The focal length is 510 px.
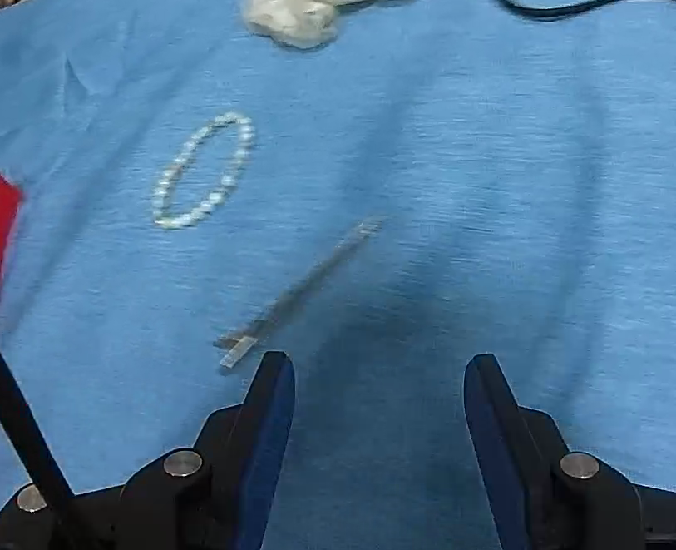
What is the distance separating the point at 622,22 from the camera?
20.5cm

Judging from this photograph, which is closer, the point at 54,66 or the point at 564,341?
the point at 564,341

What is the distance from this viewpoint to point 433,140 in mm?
207

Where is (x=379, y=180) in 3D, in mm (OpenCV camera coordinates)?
(17, -39, 207)

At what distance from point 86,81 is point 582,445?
0.41 metres

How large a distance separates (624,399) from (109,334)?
21.2 cm

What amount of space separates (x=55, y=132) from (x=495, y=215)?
33.5cm

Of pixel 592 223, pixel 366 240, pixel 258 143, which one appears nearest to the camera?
pixel 592 223

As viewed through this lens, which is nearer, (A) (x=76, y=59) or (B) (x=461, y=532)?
(B) (x=461, y=532)

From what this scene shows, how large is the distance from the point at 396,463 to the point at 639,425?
7.7cm

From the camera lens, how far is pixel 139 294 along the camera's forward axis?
227mm

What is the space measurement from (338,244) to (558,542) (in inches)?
5.89

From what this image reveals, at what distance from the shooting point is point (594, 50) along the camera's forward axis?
0.20 meters

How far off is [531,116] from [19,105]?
438 millimetres

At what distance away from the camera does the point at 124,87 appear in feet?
1.10

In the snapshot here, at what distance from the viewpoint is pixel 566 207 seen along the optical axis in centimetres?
17.3

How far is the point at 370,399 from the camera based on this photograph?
16.7 cm

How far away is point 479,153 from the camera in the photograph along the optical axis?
0.20 m

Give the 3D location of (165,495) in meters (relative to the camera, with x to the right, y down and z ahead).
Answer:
(-0.028, 0.035, 0.072)

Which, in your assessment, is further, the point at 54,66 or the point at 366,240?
the point at 54,66

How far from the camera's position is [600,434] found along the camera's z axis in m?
0.14

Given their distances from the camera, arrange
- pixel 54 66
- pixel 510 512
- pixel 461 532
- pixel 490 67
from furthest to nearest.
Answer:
1. pixel 54 66
2. pixel 490 67
3. pixel 461 532
4. pixel 510 512

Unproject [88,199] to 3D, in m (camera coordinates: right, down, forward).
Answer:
(-0.148, -0.042, 0.275)
